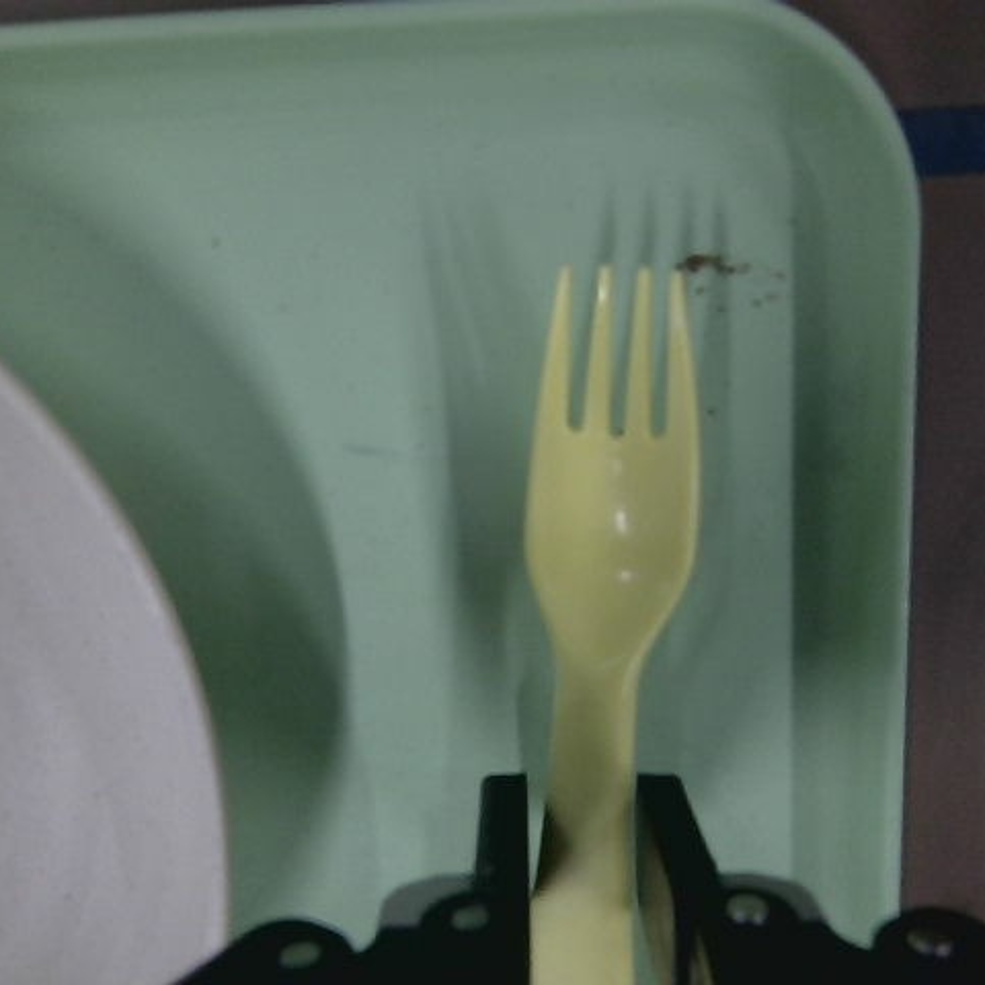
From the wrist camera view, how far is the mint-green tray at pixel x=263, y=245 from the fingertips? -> Estimated at 11.0 cm.
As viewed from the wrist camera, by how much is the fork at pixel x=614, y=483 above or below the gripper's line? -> It's 6.1 cm up.
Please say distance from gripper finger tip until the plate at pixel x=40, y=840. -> It's 9.3 cm.
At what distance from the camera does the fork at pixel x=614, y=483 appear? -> I'd say 14.5 cm.
